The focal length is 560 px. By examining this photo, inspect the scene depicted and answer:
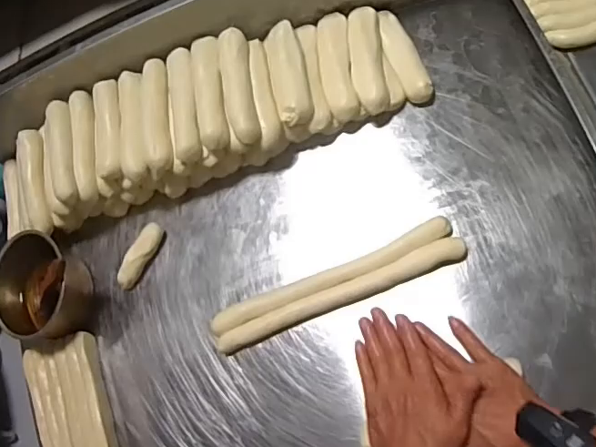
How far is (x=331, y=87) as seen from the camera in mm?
639

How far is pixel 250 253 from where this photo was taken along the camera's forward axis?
654 millimetres

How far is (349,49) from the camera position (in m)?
0.647

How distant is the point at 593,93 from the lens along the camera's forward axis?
23.05 inches

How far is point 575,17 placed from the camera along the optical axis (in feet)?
1.989

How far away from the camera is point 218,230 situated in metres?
0.672

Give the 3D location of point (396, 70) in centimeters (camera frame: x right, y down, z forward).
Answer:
(11.4, -18.2, 64.1)

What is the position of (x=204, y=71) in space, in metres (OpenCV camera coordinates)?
(-0.116, -0.175, 0.643)

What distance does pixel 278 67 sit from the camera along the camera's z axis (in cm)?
64.2

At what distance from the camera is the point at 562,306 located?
536 millimetres

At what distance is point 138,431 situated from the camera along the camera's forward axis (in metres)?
0.634
